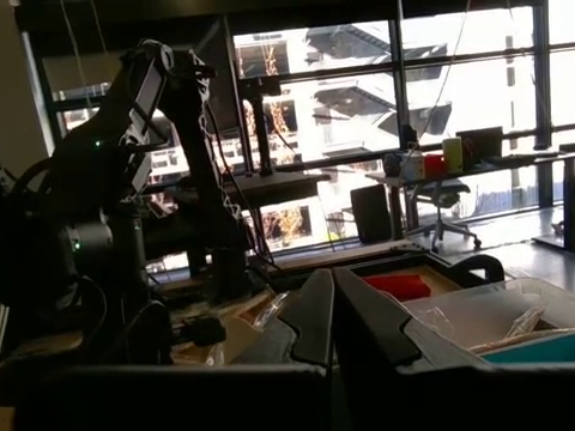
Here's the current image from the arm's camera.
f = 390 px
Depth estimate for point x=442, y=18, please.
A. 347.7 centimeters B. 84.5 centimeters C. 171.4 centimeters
A

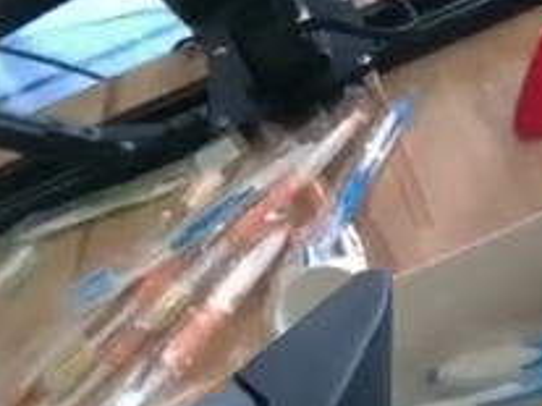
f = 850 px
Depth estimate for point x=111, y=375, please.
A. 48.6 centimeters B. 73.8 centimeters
A

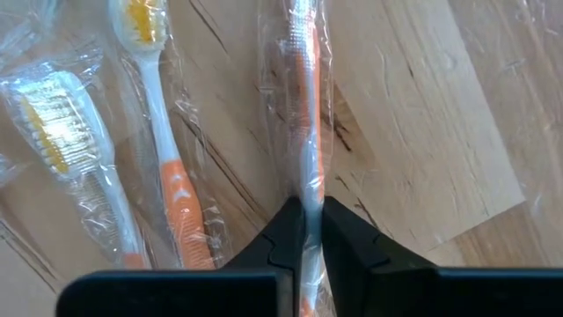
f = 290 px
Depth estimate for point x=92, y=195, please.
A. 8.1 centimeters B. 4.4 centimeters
A

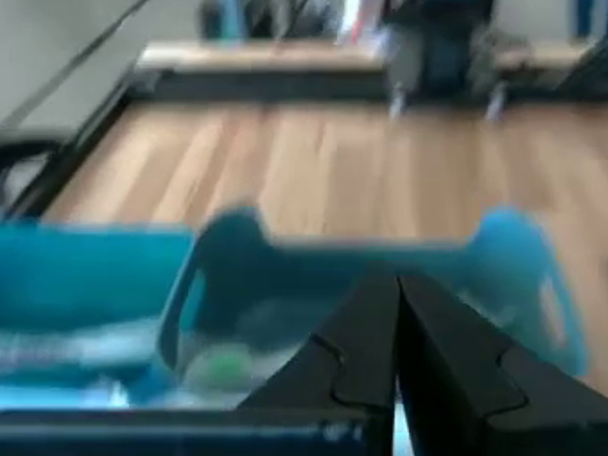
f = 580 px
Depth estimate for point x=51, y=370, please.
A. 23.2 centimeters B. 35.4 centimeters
B

